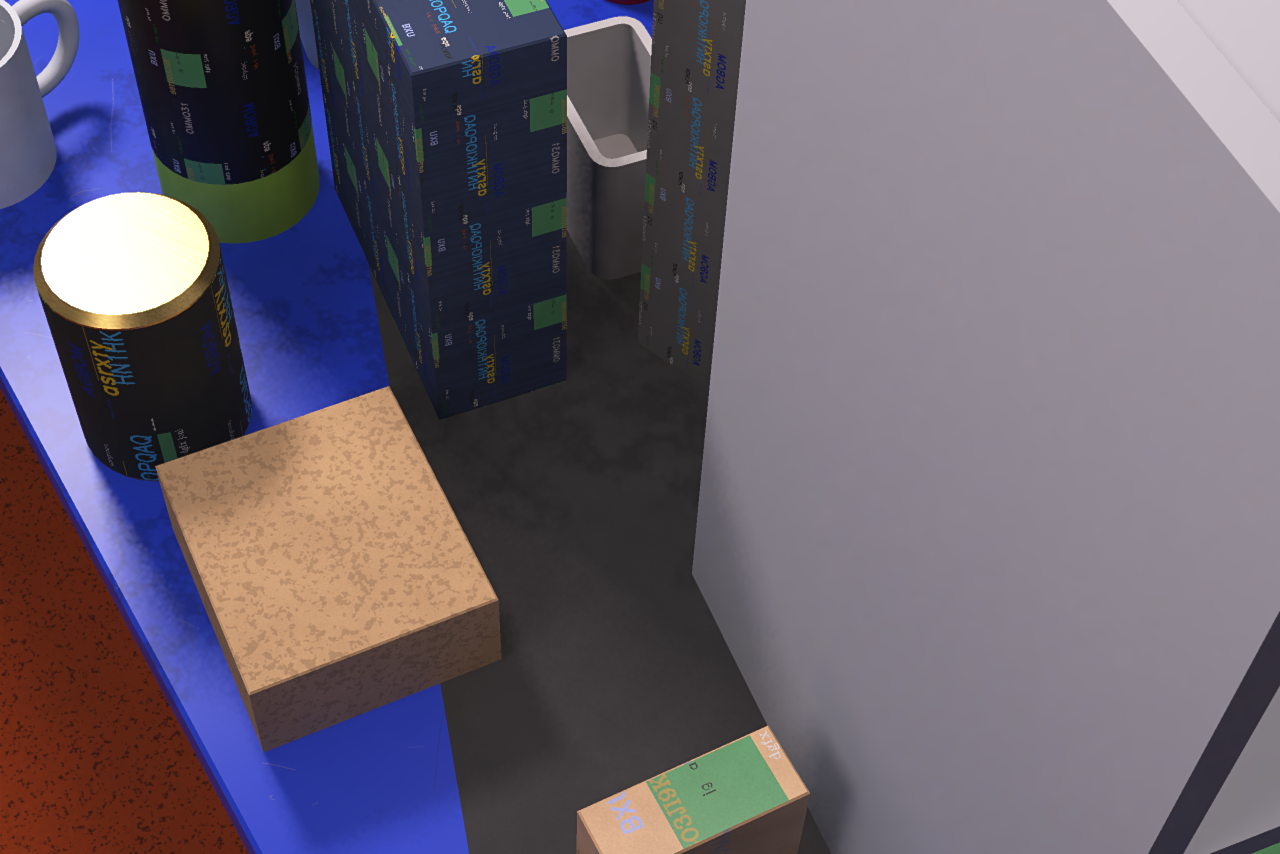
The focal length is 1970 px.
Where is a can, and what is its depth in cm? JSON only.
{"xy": [144, 330], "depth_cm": 77.5}
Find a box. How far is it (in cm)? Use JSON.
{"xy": [456, 182], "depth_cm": 77.0}
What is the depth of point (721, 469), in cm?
75.2
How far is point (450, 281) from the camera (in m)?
0.813
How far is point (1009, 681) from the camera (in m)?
0.548
